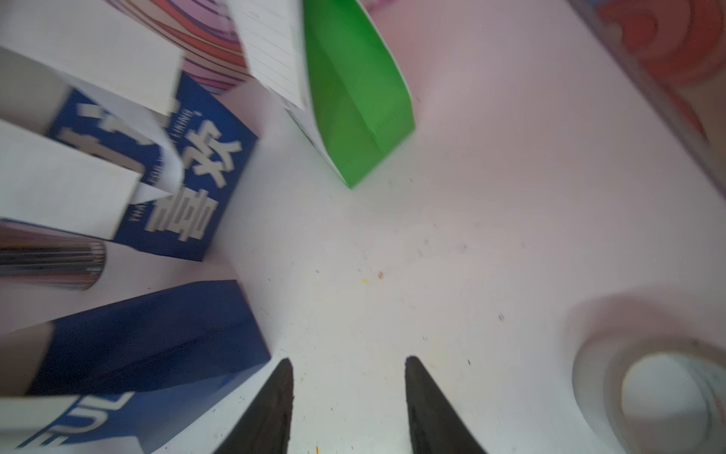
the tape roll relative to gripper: Right by 22.8 centimeters; down by 10.1 centimeters; forward by 6.3 centimeters
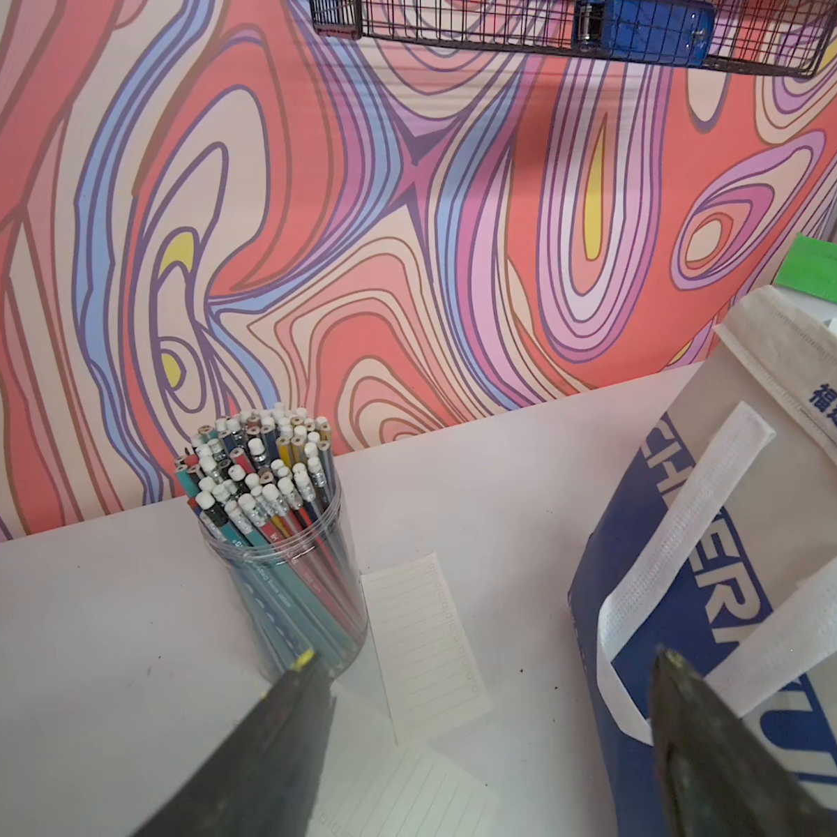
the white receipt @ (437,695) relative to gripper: Left by 3.5 centimeters; down by 24.4 centimeters; forward by 15.8 centimeters
